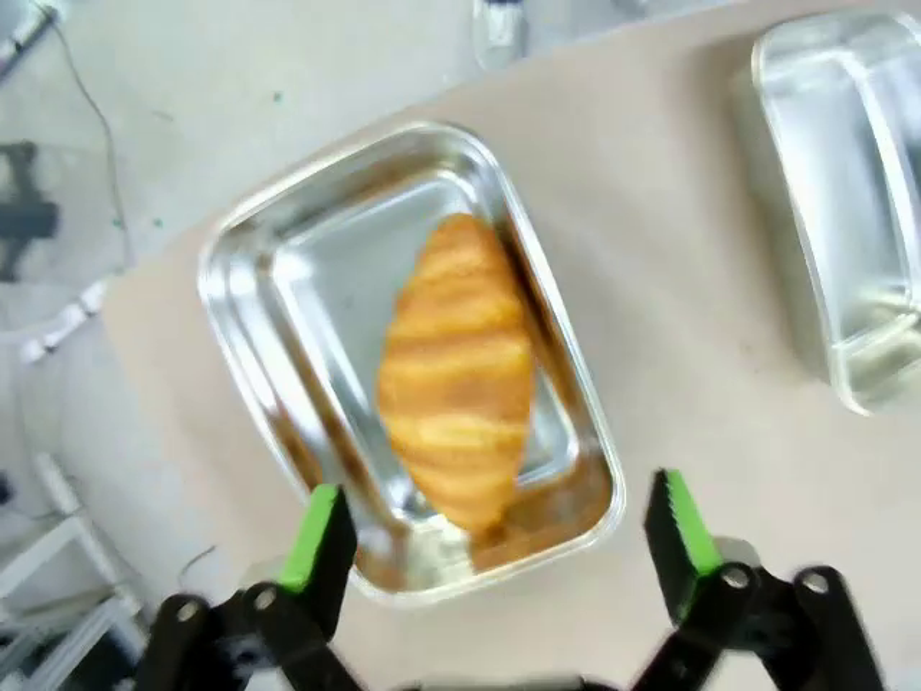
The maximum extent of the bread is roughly 0.125 metres.
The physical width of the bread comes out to 0.065 metres.
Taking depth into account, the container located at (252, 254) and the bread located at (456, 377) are 0.105 metres apart.
